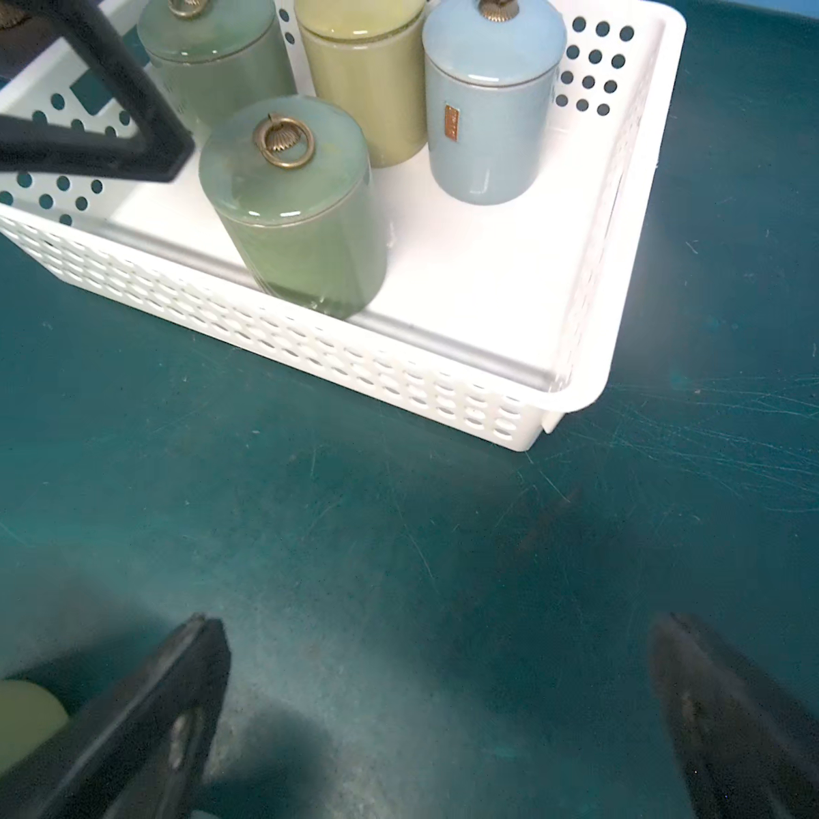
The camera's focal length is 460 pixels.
**Suppose the blue canister at 495,44 and the green canister at 286,166 swapped spots. In the image, which side of the green canister at 286,166 would the blue canister at 495,44 then be on: left or right?**
Left.

**Would a hand coming straight in from the left edge of the frame pass the green canister at 286,166's horizontal position before reaching the blue canister at 495,44's?**
Yes.

